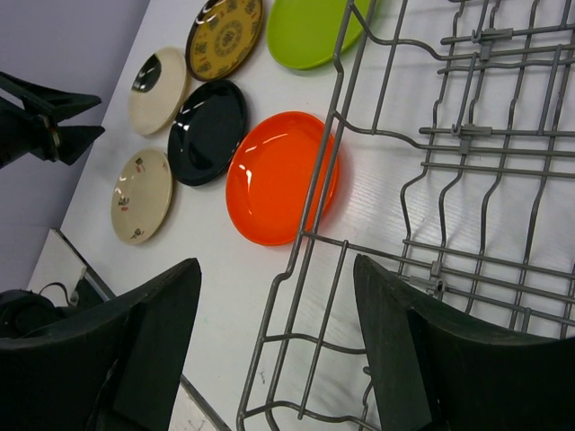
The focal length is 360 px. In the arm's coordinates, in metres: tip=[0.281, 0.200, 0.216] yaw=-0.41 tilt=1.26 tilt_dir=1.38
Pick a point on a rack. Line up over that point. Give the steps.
Rack: pixel (486, 54)
Where the gripper would land: (413, 297)
Gap right in the picture: about 0.089 m
Gap up in the picture: about 0.191 m
Picture right, in the arm's axes = (cos(yaw), sin(yaw)) = (cos(-0.41), sin(-0.41)) = (0.917, -0.399)
Picture up, in the arm's axes = (-sin(yaw), cos(yaw)) = (0.399, 0.917)
Move = gap right * picture right + gap up * picture up = 0.089 * (0.917, -0.399) + 0.191 * (0.399, 0.917) = (0.158, 0.140) m
Goal = tip + move = (0.281, 0.200) + (0.158, 0.140) = (0.439, 0.340) m
Distance to move = sqrt(0.158^2 + 0.140^2) = 0.211 m
Lined up before moving (within 0.02 m)? 0.211 >= 0.02, so no
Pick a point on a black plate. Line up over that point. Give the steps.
Black plate: pixel (208, 130)
Where the gripper would land: (413, 297)
Gap right in the picture: about -0.243 m
Gap up in the picture: about 0.238 m
Picture right, in the arm's axes = (cos(yaw), sin(yaw)) = (cos(-0.41), sin(-0.41)) = (0.917, -0.399)
Picture up, in the arm's axes = (-sin(yaw), cos(yaw)) = (0.399, 0.917)
Move = gap right * picture right + gap up * picture up = -0.243 * (0.917, -0.399) + 0.238 * (0.399, 0.917) = (-0.128, 0.315) m
Goal = tip + move = (0.281, 0.200) + (-0.128, 0.315) = (0.153, 0.515) m
Distance to move = sqrt((-0.128)^2 + 0.315^2) = 0.340 m
Lined up before moving (within 0.02 m)? 0.340 >= 0.02, so no
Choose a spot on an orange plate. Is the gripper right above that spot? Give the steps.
Orange plate: pixel (274, 159)
Where the gripper would land: (413, 297)
Gap right in the picture: about -0.135 m
Gap up in the picture: about 0.164 m
Picture right, in the arm's axes = (cos(yaw), sin(yaw)) = (cos(-0.41), sin(-0.41)) = (0.917, -0.399)
Picture up, in the arm's axes = (-sin(yaw), cos(yaw)) = (0.399, 0.917)
Move = gap right * picture right + gap up * picture up = -0.135 * (0.917, -0.399) + 0.164 * (0.399, 0.917) = (-0.058, 0.204) m
Goal = tip + move = (0.281, 0.200) + (-0.058, 0.204) = (0.223, 0.404) m
Distance to move = sqrt((-0.058)^2 + 0.204^2) = 0.212 m
Lined up (within 0.02 m)? 0.212 >= 0.02, so no
